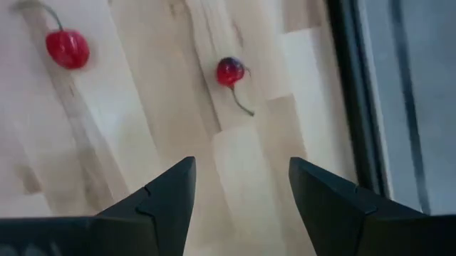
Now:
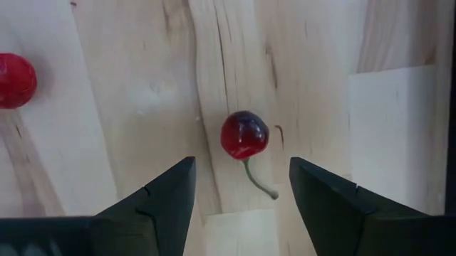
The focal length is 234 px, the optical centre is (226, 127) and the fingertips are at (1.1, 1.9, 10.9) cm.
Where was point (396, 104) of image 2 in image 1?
[308, 49]
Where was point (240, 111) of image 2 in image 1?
[225, 57]
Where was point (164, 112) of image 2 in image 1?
[176, 67]
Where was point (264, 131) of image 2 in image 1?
[241, 67]
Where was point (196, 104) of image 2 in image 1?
[196, 60]
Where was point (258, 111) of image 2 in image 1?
[235, 57]
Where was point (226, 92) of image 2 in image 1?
[213, 50]
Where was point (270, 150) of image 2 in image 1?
[244, 84]
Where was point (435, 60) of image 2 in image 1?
[321, 23]
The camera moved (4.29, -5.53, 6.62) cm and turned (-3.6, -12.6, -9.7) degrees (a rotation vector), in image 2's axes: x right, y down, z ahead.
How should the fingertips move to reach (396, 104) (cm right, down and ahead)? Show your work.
In image 1: (308, 49)
Lens distortion: small
Corrected for the turn = (308, 49) rotated by (3.6, 12.6, 9.7) degrees = (390, 44)
Shift in y = 44 - 104 = -60 px
Pixels from centre = 44 - 127 = -83 px
Depth = (focal length × move down - pixels from centre × move ahead) / shift = (234 × (-5.53) - (-83) × 6.62) / (-60) = (-1294.02 - (-549.46)) / (-60) = -744.56 / (-60) = 12.4 cm
Right of the camera ≈ 9.2 cm
Down from the camera ≈ -1.3 cm
Offset = (right, down, depth) - fingertips = (9.2, -1.3, 12.4) - (1.1, 1.9, 10.9) = (8.1, -3.2, 1.5) cm
Between the fingers? no
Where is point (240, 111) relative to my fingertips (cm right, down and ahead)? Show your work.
In image 1: (225, 57)
Lens distortion: small
Corrected for the turn = (225, 57) rotated by (3.6, 12.6, 9.7) degrees = (291, 44)
Shift in y = 44 - 111 = -67 px
Pixels from centre = 44 - 127 = -83 px
Depth = (focal length × move down - pixels from centre × move ahead) / shift = (234 × (-5.53) - (-83) × 6.62) / (-67) = (-1294.02 - (-549.46)) / (-67) = -744.56 / (-67) = 11.1 cm
Right of the camera = (x - centre x) × depth / focal length = (240 - 226) × 11.1 / 234 = 0.7 cm
Down from the camera = (y - centre y) × depth / focal length = (111 - 127) × 11.1 / 234 = -0.8 cm
Offset = (right, down, depth) - fingertips = (0.7, -0.8, 11.1) - (1.1, 1.9, 10.9) = (-0.4, -2.7, 0.2) cm
Between the fingers? no
